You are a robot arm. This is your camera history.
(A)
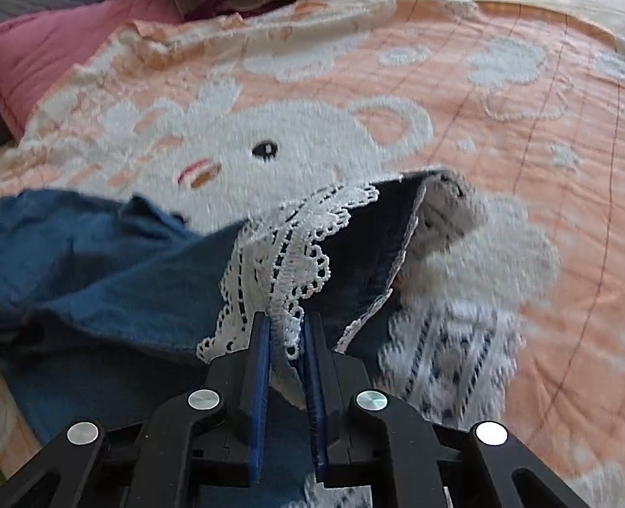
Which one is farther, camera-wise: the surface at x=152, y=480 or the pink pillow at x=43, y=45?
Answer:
The pink pillow at x=43, y=45
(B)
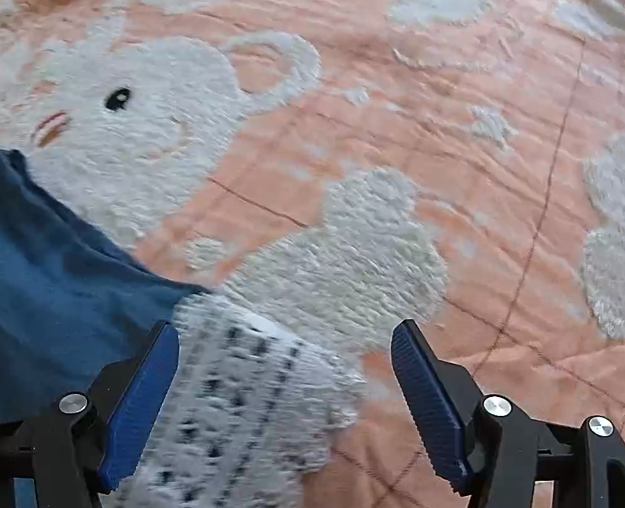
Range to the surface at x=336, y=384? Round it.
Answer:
14 centimeters
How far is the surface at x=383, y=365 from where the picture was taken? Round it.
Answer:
15 centimeters
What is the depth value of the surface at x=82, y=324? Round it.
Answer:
15 centimeters
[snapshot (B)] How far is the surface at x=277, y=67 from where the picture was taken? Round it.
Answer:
26 centimeters
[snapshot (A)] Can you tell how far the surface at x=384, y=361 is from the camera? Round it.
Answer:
19 centimeters
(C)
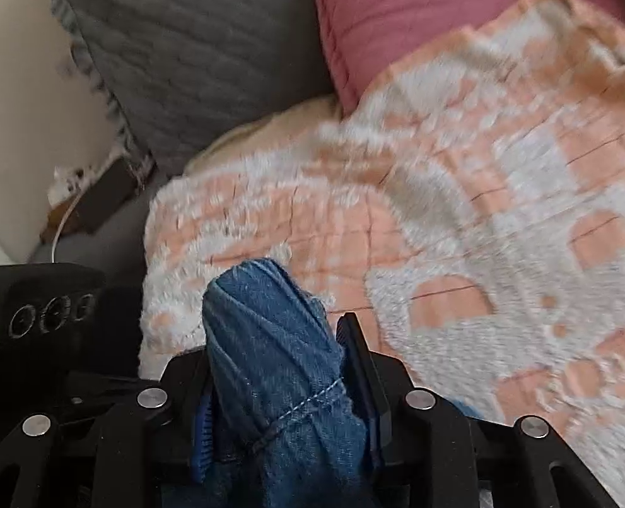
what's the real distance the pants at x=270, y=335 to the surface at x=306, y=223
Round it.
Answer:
28 centimeters
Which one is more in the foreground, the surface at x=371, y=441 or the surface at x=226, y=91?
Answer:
The surface at x=371, y=441
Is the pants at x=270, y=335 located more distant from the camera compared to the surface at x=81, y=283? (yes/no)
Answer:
No
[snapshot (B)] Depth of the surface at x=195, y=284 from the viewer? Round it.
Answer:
18 centimeters
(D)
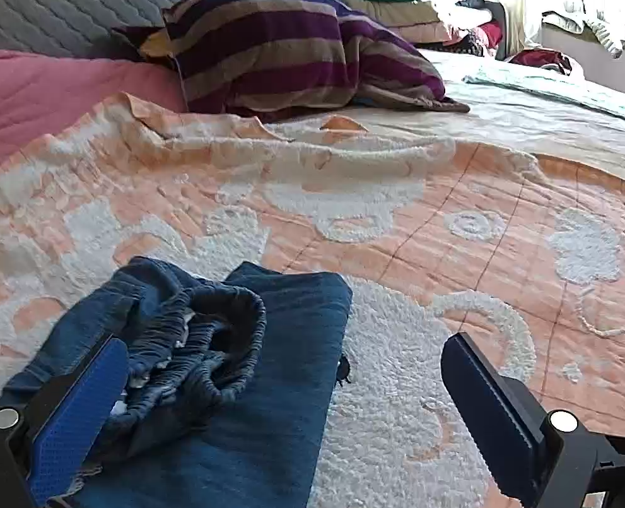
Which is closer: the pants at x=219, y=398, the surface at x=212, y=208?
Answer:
The pants at x=219, y=398
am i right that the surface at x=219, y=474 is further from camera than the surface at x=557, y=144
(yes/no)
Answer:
No
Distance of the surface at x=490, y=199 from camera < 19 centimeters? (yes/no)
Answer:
No
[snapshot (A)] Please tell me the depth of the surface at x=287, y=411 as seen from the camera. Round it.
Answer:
19 centimeters
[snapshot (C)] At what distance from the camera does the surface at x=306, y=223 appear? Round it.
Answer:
37 centimeters
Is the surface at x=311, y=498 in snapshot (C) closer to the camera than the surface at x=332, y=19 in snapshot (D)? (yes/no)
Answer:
Yes
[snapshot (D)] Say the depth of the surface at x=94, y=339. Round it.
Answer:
22 centimeters
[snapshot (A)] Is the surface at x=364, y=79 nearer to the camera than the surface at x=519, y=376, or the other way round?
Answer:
The surface at x=519, y=376
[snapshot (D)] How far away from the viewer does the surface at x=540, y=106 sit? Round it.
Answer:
79 centimeters
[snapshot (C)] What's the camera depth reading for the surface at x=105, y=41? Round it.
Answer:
54 centimeters
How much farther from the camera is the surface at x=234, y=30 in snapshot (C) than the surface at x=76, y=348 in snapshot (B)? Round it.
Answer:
39 centimeters
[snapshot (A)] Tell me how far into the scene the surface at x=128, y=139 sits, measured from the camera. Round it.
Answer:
48 centimeters
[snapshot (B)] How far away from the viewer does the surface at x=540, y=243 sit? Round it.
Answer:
17 centimeters
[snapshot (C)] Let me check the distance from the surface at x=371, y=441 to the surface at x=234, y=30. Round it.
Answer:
62 centimeters
